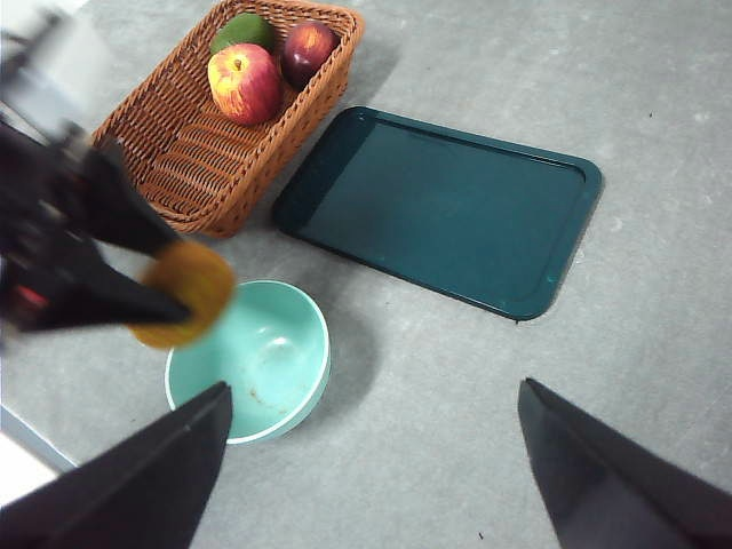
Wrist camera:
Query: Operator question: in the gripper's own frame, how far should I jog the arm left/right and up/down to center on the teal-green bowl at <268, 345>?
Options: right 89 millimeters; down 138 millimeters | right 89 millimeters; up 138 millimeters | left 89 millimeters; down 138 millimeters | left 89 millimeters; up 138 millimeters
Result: left 89 millimeters; down 138 millimeters
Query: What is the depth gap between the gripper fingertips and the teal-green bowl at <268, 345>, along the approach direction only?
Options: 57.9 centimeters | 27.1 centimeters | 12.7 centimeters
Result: 27.1 centimeters
